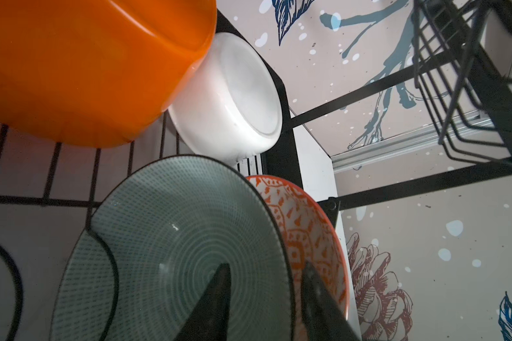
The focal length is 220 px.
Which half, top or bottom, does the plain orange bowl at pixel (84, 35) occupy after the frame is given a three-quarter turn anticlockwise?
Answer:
Top.
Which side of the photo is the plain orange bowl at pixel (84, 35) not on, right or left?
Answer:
Right.
